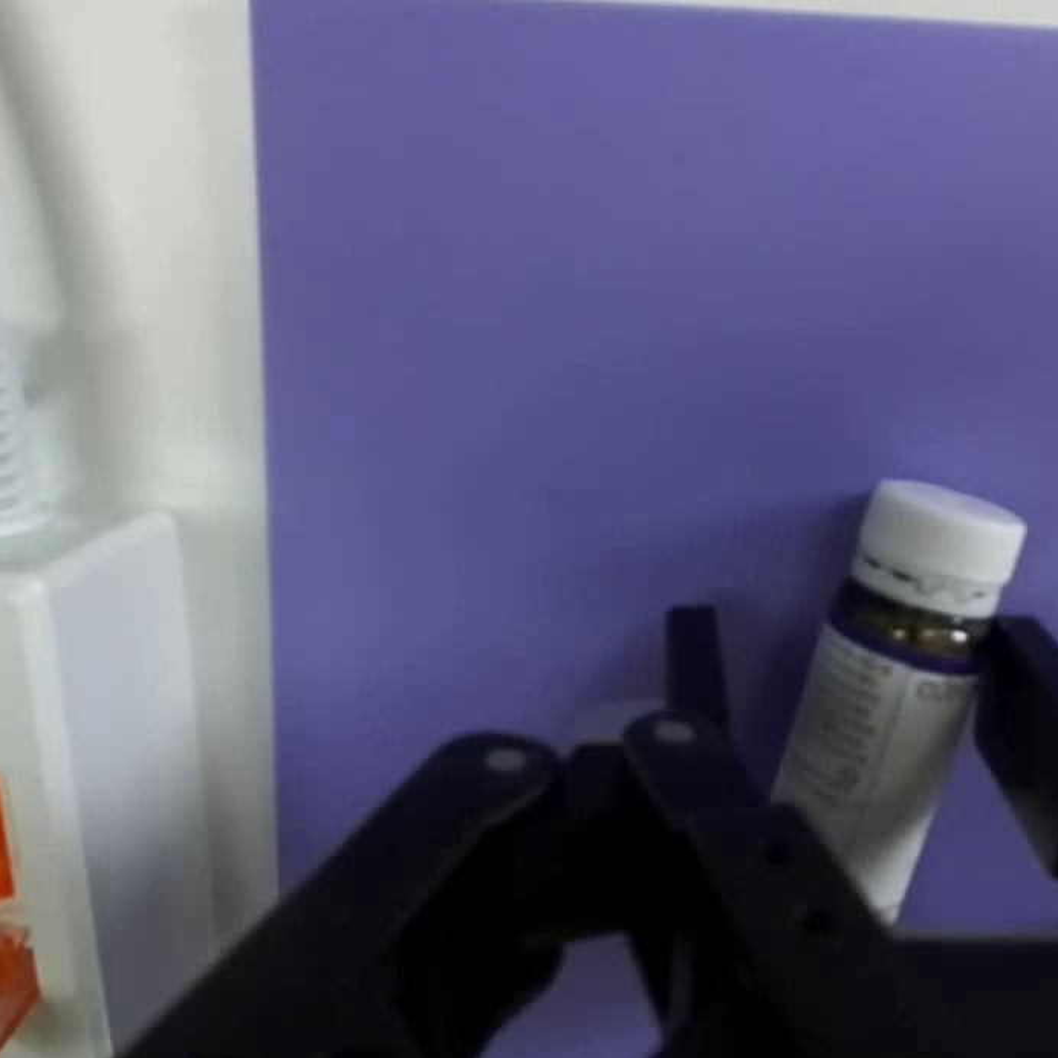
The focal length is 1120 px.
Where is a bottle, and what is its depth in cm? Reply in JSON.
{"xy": [889, 690], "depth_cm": 15.8}
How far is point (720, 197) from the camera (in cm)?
16.1
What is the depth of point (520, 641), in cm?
18.1
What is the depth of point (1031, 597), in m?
0.177
